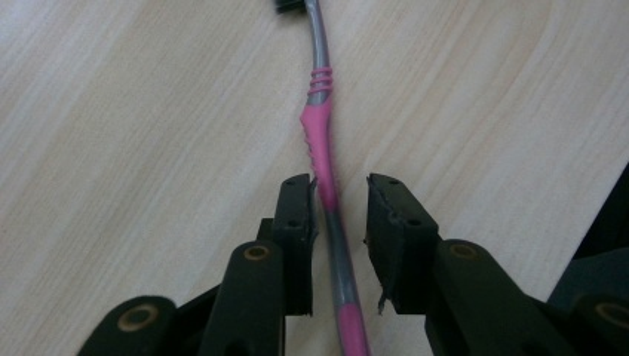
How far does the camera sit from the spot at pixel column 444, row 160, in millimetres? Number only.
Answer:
121
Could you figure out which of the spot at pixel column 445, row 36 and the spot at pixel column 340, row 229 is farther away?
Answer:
spot at pixel column 445, row 36
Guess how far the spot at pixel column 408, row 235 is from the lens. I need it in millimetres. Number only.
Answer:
70
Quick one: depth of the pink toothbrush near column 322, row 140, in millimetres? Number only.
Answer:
119
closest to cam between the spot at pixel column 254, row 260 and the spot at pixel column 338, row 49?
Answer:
spot at pixel column 254, row 260
